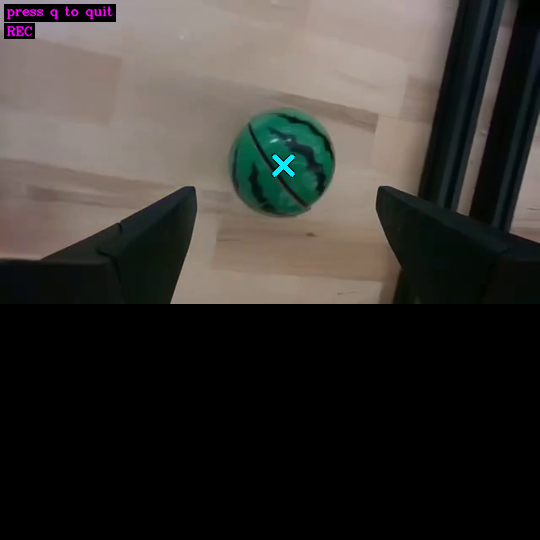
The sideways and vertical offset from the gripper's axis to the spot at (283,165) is 0.4cm left and 0.1cm up.
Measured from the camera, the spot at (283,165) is 13.6cm away.
